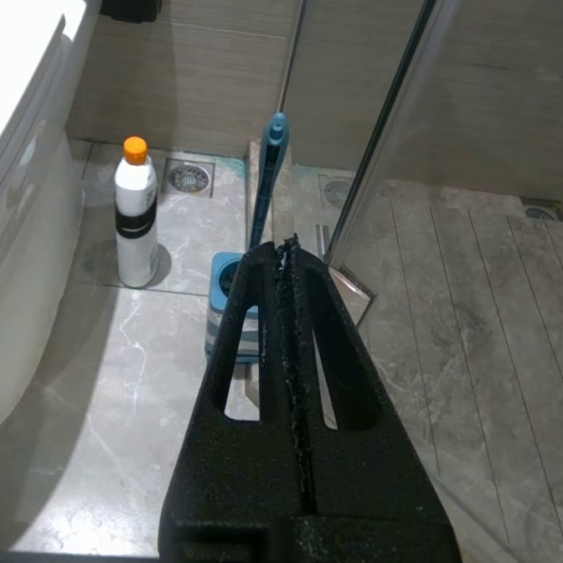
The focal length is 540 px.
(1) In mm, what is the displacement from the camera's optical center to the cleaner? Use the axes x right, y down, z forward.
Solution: (-130, -150, 749)
